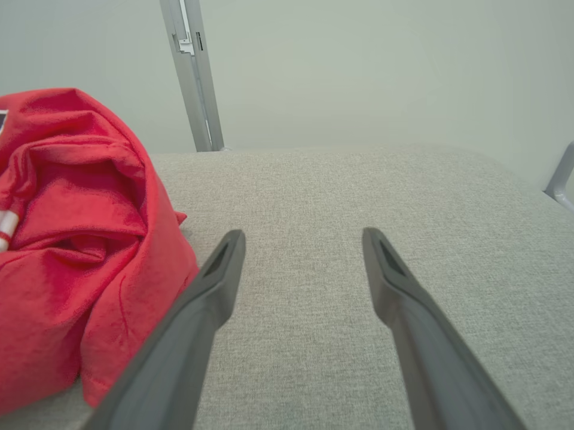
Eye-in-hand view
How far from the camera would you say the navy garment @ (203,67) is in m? This photo doesn't show any navy garment.
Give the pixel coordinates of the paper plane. I'd need a view that shows the paper plane, and this one doesn't.
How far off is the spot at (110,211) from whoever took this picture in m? 0.166 m
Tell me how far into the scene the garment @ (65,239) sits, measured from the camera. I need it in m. 0.163 m
